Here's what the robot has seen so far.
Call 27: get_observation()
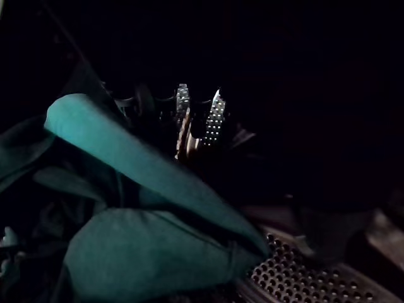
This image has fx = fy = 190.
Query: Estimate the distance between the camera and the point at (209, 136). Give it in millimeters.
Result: 87
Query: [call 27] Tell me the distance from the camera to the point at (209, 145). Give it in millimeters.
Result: 89
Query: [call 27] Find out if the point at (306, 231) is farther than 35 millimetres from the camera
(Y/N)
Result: Y
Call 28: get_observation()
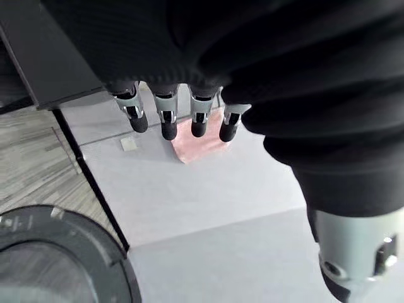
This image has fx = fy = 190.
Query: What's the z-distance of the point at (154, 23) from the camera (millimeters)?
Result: 67
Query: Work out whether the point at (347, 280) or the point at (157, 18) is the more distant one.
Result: point at (347, 280)
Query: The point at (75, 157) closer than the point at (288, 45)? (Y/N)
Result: N
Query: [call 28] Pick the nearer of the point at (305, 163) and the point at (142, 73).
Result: point at (305, 163)
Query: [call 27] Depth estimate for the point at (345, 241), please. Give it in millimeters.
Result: 71
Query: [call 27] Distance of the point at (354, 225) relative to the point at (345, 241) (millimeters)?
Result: 7
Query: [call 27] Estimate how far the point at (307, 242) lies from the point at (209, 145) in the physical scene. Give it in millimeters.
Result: 55
